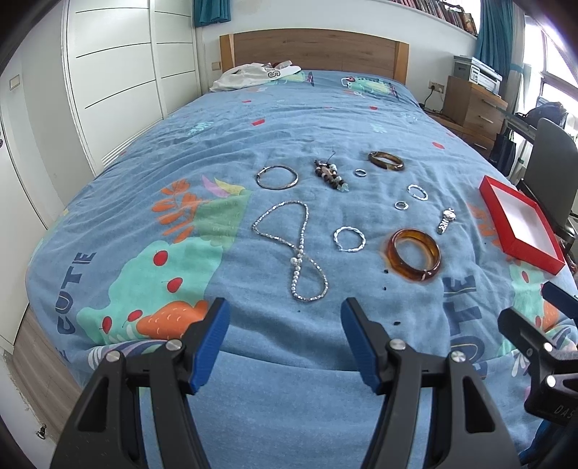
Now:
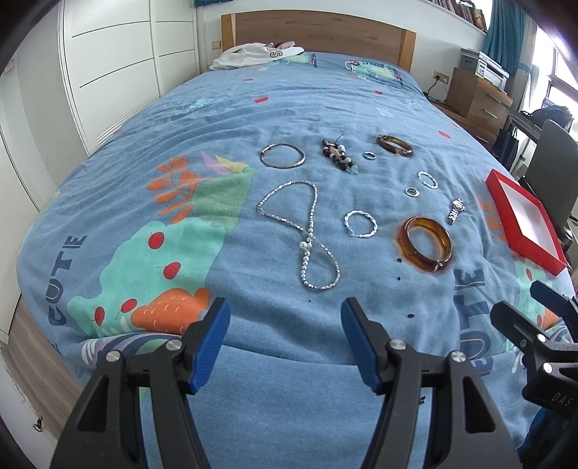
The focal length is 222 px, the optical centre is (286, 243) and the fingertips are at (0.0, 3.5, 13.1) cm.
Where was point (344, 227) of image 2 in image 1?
[334, 243]
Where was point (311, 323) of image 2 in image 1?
[299, 331]
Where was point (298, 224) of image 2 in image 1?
[289, 242]
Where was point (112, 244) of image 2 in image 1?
[120, 261]
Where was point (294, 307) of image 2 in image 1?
[283, 316]
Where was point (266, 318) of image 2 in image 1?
[258, 326]
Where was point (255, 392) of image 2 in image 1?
[245, 392]
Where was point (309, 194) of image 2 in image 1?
[300, 213]
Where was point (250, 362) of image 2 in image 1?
[242, 365]
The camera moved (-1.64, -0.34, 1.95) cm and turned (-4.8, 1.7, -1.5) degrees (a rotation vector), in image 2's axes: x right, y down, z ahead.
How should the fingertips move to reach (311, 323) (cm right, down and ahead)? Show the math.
In image 1: (299, 331)
Lens distortion: small
Corrected for the turn = (299, 331) rotated by (4.8, -1.7, 1.5) degrees = (290, 310)
Disparity in x = 290 - 311 = -21 px
Pixels from centre = 290 - 286 = 4 px
Depth = (focal length × move right - pixels from centre × move ahead) / disparity = (222 × (-1.64) - 4 × 1.95) / (-21) = (-364.08 - 7.8) / (-21) = -371.88 / (-21) = 17.7 cm
Right of the camera ≈ 2.2 cm
Down from the camera ≈ 6.8 cm
From the fingertips = (right, down, depth) - fingertips = (2.2, 6.8, 17.7) - (0.0, 3.5, 13.1) = (2.2, 3.3, 4.6) cm
Between the fingers? no
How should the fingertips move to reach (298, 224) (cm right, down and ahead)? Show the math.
In image 1: (289, 242)
Lens distortion: small
Corrected for the turn = (289, 242) rotated by (4.8, -1.7, 1.5) degrees = (283, 223)
Disparity in x = 283 - 298 = -15 px
Pixels from centre = 283 - 286 = -3 px
Depth = (focal length × move right - pixels from centre × move ahead) / disparity = (222 × (-1.64) - (-3) × 1.95) / (-15) = (-364.08 - (-5.85)) / (-15) = -358.23 / (-15) = 23.9 cm
Right of the camera = (x - centre x) × depth / focal length = (298 - 286) × 23.9 / 222 = 1.3 cm
Down from the camera = (y - centre y) × depth / focal length = (224 - 243) × 23.9 / 222 = -2.0 cm
From the fingertips = (right, down, depth) - fingertips = (1.3, -2.0, 23.9) - (0.0, 3.5, 13.1) = (1.3, -5.5, 10.8) cm
Between the fingers? no
